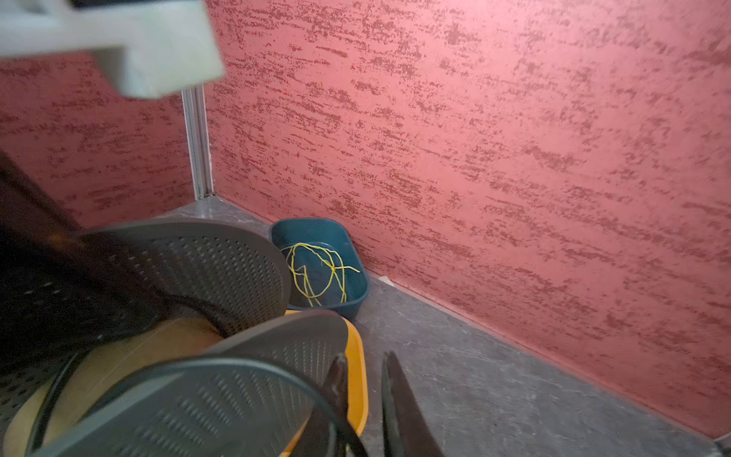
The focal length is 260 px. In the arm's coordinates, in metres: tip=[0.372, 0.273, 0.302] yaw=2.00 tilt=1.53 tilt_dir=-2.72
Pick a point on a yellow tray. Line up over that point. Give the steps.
Yellow tray: at (356, 351)
Where the gripper would land: below the picture
Error right in the picture ≈ 0.038 m
Error up in the picture ≈ 0.175 m
Picture right, in the arm's axes = (cos(yaw), sin(yaw)) = (cos(2.00), sin(2.00)) = (-0.416, 0.909)
Picture up, in the arm's axes = (-sin(yaw), cos(yaw)) = (-0.909, -0.416)
Move = error right · picture right + error up · picture up = 0.038 · (-0.416, 0.909) + 0.175 · (-0.909, -0.416) = (-0.175, -0.038) m
New position = tip + move = (0.372, 0.273) + (-0.175, -0.038) = (0.197, 0.235) m
Length of the move = √((-0.175)² + (-0.038)²) = 0.179 m
Lined up to begin with (within 0.02 m)? 0.179 ≥ 0.02, so no
